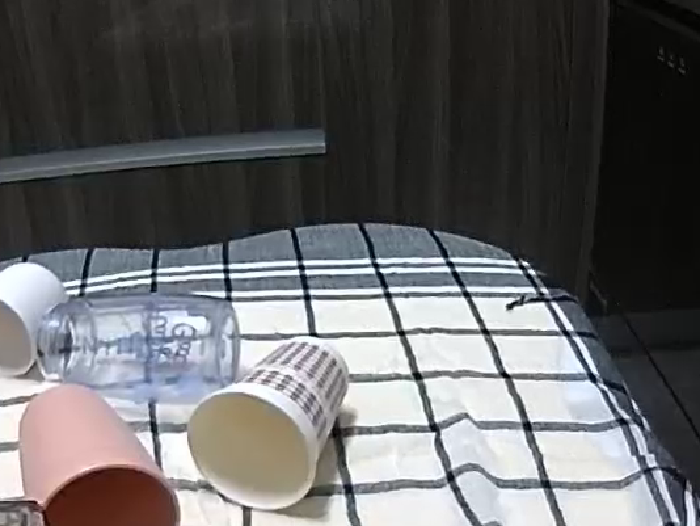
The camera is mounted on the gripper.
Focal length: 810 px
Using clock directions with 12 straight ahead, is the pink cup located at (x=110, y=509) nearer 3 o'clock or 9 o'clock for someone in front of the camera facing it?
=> 3 o'clock
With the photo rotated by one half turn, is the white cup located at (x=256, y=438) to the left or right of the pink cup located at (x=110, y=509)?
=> left
